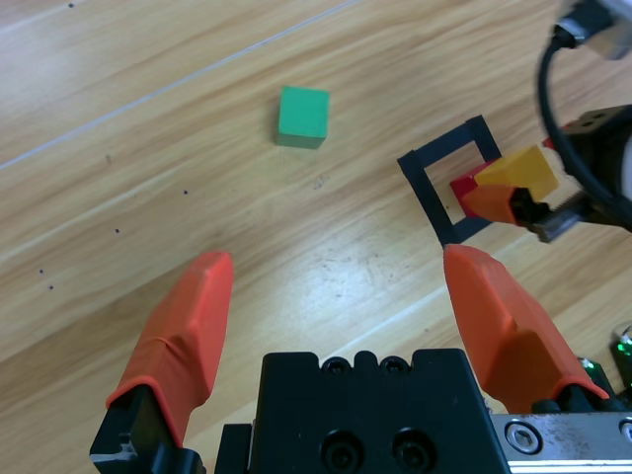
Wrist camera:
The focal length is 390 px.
> Does the teal-green cube near (303, 114) appear to the left or to the right of the yellow cube near (525, 168) in the frame?
left
> Does the teal-green cube near (303, 114) measure under 0.07 metres across? (yes/no)
yes
